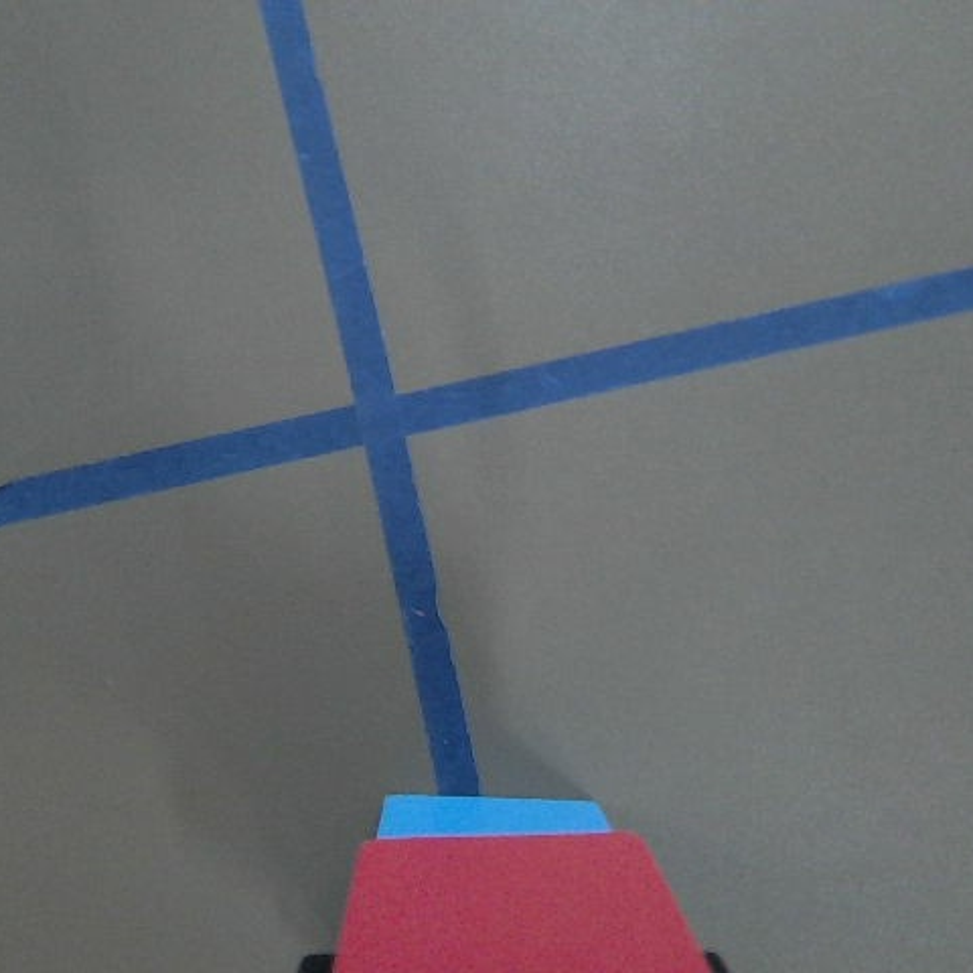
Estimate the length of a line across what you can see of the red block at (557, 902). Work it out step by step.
True span ≈ 4.5 cm
Opposite edges: (349, 902), (676, 902)
Span in pixels = 676 - 349 = 327 px
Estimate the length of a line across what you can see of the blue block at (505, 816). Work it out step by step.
True span ≈ 5.1 cm
Opposite edges: (382, 816), (605, 816)
Span in pixels = 605 - 382 = 223 px
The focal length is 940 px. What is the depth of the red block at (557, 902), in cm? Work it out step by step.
Distance = focal length * true span / span in pixels = 940 * 4.5 / 327 = 12.9 cm
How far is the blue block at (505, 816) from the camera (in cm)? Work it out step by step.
Distance = focal length * true span / span in pixels = 940 * 5.1 / 223 = 21.5 cm
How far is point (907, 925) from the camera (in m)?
0.222
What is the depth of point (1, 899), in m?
0.226
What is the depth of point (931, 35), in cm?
22.3
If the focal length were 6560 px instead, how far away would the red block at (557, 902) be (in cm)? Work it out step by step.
Distance = focal length * true span / span in pixels = 6560 * 4.5 / 327 = 90.3 cm
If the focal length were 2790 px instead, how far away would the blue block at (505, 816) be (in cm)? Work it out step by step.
Distance = focal length * true span / span in pixels = 2790 * 5.1 / 223 = 63.8 cm
